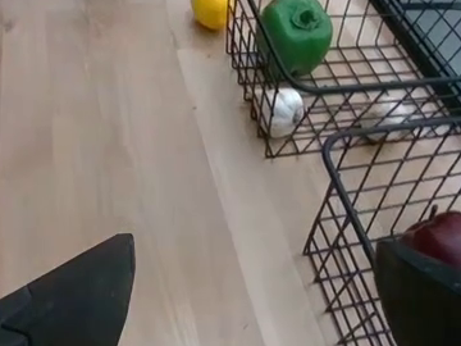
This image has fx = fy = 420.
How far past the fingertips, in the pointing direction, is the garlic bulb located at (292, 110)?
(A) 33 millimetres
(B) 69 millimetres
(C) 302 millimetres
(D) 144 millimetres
(C) 302 millimetres
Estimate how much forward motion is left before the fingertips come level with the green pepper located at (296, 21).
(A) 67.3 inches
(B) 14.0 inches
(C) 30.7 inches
(B) 14.0 inches
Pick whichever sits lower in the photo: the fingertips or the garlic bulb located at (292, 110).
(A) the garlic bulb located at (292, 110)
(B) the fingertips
(B) the fingertips
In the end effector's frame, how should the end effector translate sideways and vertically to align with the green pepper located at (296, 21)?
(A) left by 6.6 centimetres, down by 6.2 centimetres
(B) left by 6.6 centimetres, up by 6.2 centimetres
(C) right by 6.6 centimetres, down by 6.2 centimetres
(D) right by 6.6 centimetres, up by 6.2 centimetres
(D) right by 6.6 centimetres, up by 6.2 centimetres
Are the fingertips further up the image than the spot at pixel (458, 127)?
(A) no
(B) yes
(A) no
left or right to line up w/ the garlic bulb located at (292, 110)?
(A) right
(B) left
(A) right
